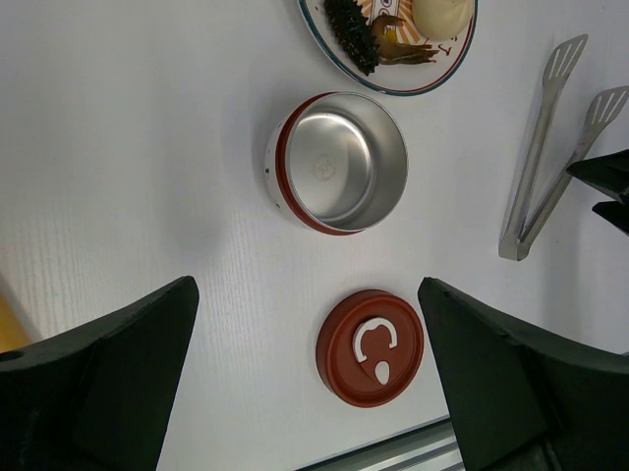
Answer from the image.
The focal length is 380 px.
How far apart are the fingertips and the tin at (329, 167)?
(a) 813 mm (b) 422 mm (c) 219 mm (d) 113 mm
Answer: (c) 219 mm
